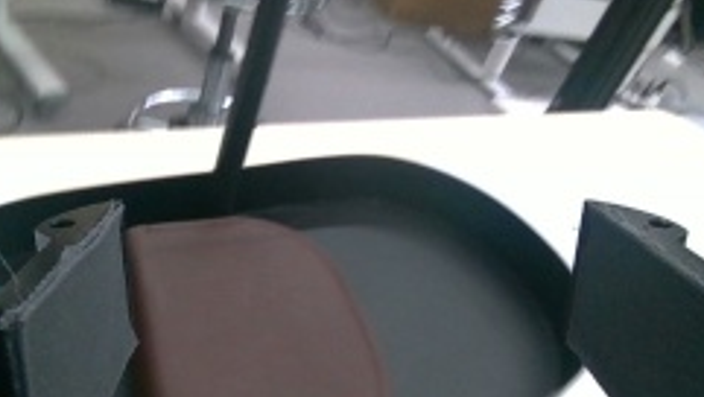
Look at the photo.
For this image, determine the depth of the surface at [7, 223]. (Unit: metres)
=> 0.216 metres or so.
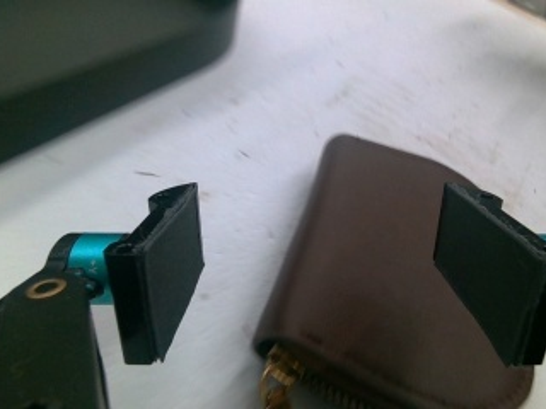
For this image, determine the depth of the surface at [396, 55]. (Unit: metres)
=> 0.300 metres or so.
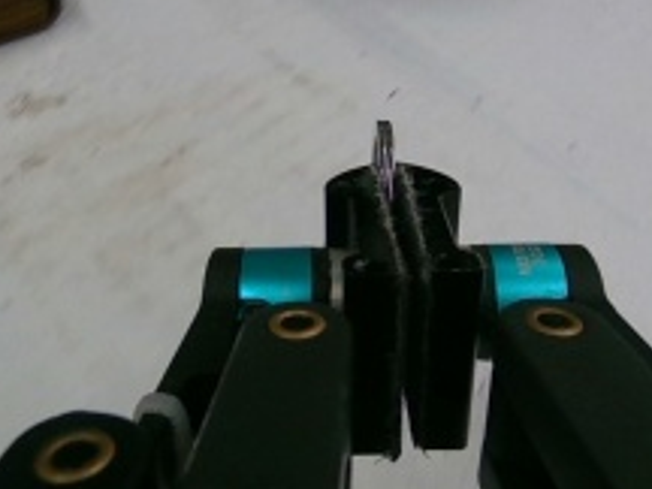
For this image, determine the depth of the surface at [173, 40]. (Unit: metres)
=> 0.263 metres or so.
